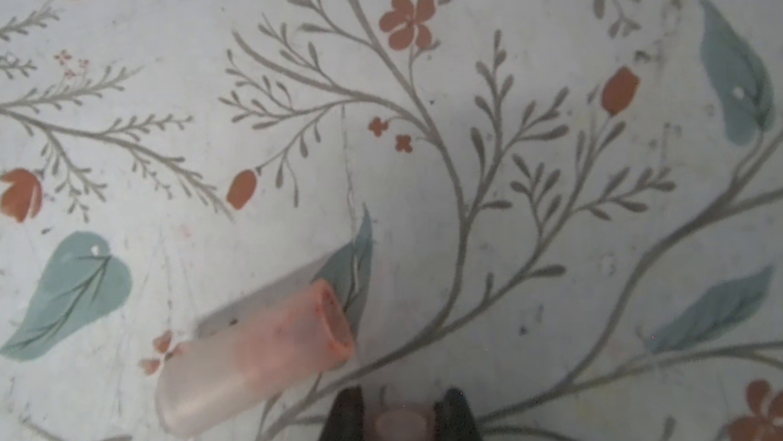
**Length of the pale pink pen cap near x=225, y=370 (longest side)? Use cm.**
It's 4.4 centimeters long.

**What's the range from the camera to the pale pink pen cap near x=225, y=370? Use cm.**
About 9.4 centimeters.

